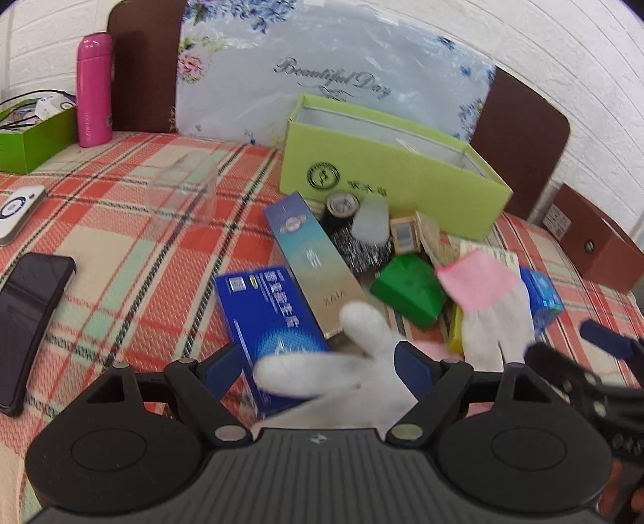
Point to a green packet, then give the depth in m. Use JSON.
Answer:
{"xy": [409, 288], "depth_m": 0.238}

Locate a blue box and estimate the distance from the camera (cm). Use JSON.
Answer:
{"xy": [273, 318], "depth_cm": 19.3}

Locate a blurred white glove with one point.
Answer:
[322, 372]

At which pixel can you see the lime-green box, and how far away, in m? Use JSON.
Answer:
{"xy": [386, 181], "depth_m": 0.311}

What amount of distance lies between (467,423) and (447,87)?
0.47 metres

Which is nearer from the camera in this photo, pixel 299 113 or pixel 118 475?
pixel 118 475

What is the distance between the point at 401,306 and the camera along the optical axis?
236 mm

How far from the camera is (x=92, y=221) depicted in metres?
0.23

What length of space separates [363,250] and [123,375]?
0.658 ft

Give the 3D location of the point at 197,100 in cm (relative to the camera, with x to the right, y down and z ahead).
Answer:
(-19.1, -27.1, 38.8)

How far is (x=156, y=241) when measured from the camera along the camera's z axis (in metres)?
0.24

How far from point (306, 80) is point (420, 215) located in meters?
0.27

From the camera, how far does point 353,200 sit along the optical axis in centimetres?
27.8

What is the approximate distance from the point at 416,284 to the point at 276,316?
0.12 metres

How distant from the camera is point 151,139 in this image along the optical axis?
0.39 m

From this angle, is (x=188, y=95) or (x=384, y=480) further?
(x=188, y=95)

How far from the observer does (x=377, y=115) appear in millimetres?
396

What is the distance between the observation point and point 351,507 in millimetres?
38

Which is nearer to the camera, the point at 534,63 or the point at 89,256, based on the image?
the point at 89,256

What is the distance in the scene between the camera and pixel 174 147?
37.4cm

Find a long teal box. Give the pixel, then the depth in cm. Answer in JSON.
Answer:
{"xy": [317, 262], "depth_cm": 22.5}

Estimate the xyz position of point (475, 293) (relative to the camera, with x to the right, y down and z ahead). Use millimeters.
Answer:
(128, 16, 220)
